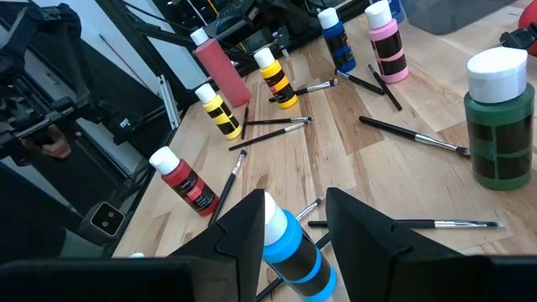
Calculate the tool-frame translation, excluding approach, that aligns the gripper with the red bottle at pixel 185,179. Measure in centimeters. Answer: left: 11.6 centimeters, then down: 8.9 centimeters
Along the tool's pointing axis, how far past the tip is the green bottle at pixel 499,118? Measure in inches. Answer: 2.5 inches
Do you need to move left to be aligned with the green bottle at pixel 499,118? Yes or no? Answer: no
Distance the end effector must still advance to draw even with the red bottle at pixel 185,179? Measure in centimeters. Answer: 19.3 centimeters
